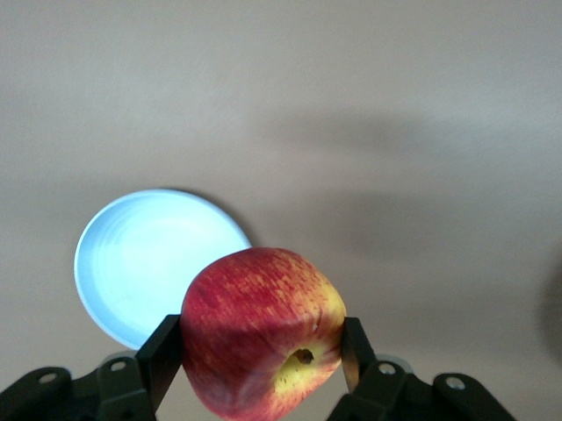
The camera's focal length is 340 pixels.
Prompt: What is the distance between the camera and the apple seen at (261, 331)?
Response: 0.127 m.

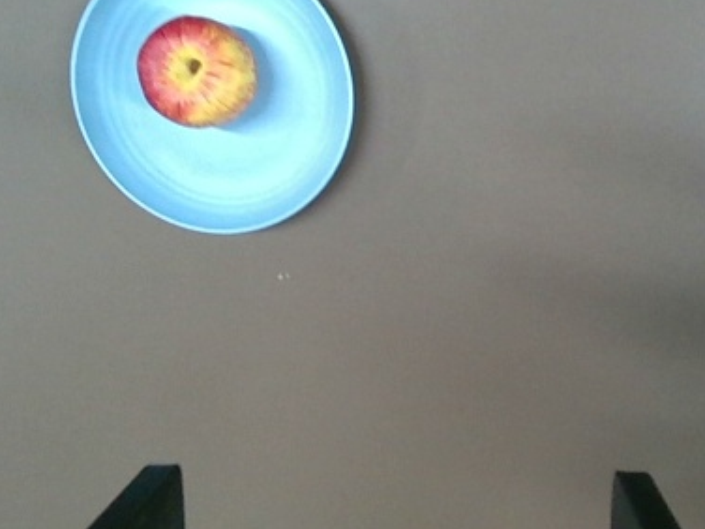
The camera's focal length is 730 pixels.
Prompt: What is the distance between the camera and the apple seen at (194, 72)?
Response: 0.478 m.

